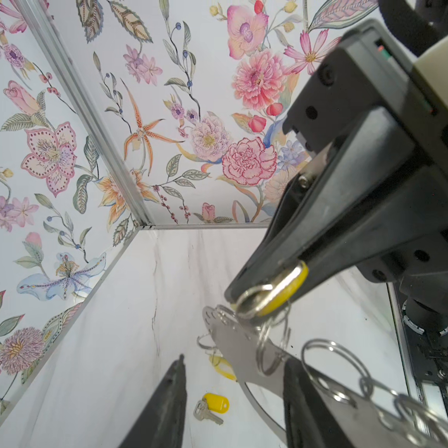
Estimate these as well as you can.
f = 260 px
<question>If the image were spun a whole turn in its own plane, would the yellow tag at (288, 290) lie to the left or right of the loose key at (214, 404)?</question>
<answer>Right</answer>
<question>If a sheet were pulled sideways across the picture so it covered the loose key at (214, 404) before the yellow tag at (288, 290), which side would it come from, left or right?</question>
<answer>Left</answer>
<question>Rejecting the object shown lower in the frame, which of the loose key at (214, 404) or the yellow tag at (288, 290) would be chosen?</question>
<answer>The yellow tag</answer>
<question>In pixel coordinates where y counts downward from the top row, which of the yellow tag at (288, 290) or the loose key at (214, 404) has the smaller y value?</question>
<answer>The yellow tag</answer>
